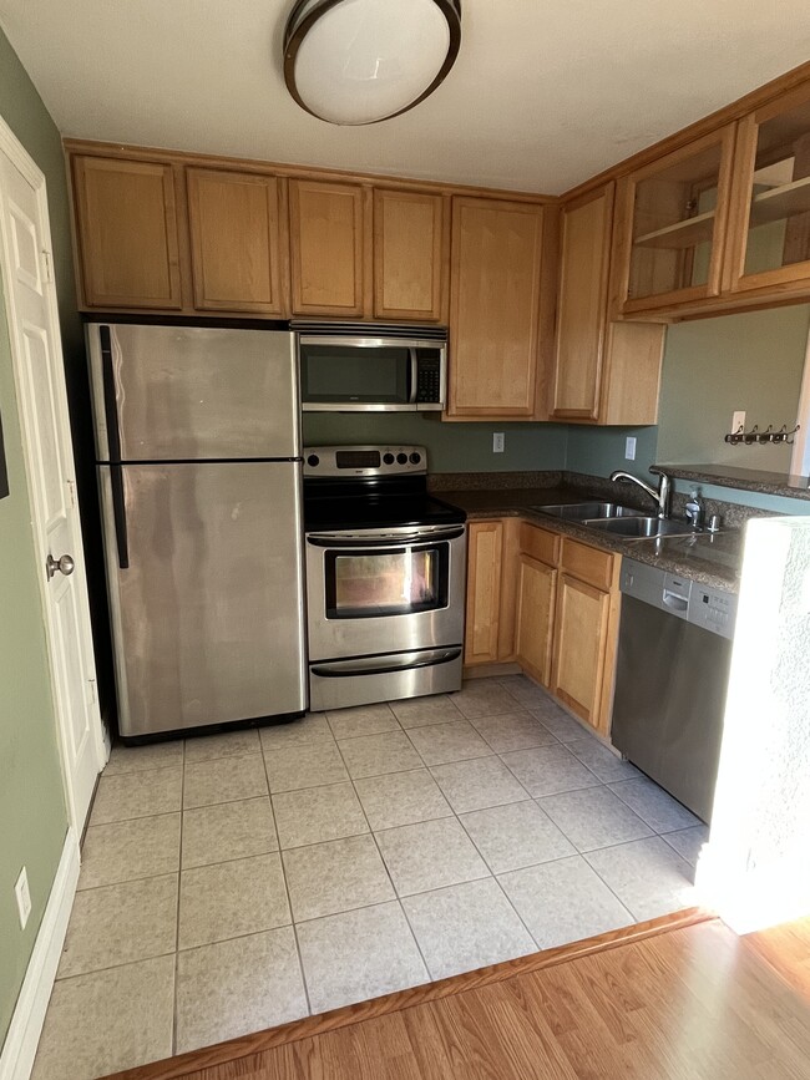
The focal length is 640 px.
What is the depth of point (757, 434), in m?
2.998
